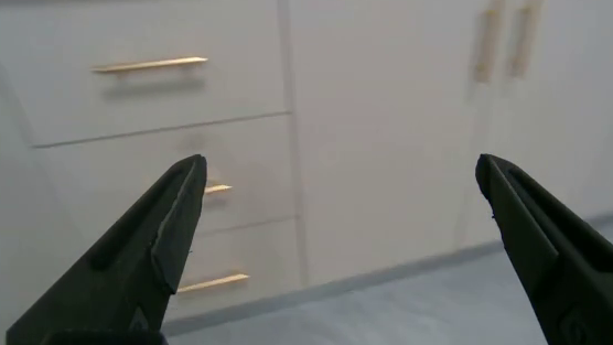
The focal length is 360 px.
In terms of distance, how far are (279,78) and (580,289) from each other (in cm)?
55.3

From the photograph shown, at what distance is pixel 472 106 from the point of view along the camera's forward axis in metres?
0.718

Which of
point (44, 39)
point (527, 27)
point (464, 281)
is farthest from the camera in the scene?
point (464, 281)

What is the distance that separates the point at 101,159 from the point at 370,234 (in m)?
0.571

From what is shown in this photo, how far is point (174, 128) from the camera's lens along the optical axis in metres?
0.579

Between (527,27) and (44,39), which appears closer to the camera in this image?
(44,39)

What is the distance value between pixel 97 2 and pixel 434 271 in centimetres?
93.7

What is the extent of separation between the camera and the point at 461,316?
34.94 inches

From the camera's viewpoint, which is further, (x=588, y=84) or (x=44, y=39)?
(x=588, y=84)

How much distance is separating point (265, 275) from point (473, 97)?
58.1 cm

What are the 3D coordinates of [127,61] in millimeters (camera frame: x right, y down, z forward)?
(-251, -156, 510)

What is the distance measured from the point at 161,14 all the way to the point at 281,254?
51.5 cm

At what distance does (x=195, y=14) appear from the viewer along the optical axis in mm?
506

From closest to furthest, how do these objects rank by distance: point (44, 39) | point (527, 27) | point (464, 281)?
1. point (44, 39)
2. point (527, 27)
3. point (464, 281)

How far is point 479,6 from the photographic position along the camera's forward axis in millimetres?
607

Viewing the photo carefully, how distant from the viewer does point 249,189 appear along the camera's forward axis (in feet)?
2.224

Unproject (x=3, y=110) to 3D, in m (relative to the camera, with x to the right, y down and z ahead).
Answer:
(-0.411, -0.084, 0.498)

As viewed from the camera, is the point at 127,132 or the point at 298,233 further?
the point at 298,233

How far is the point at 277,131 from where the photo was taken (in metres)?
0.633

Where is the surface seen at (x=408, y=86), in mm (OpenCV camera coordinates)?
(189, -159, 660)

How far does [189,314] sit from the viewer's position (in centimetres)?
83.4

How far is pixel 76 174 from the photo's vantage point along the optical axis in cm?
57.1

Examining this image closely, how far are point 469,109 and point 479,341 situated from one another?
1.810 feet
